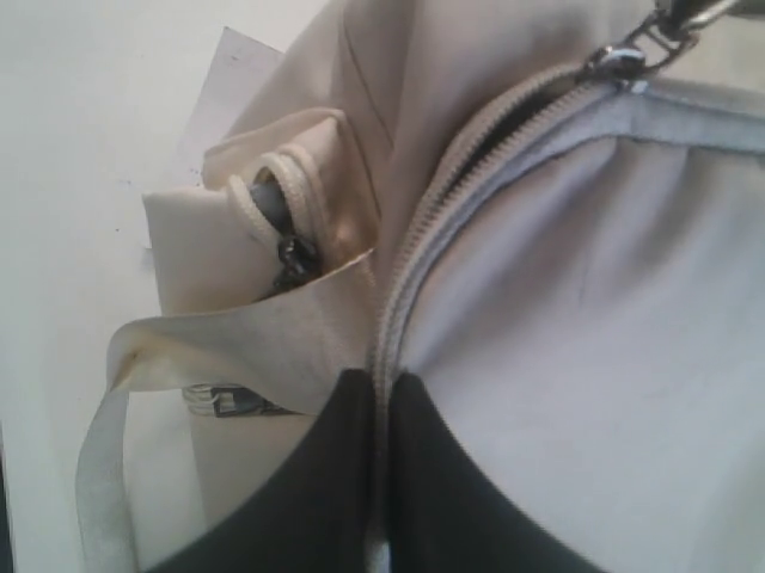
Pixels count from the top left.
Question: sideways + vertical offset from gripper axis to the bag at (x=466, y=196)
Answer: Shift 0.7 in to the right and 1.7 in up.

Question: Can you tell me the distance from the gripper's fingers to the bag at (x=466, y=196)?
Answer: The bag is 1.9 in away.

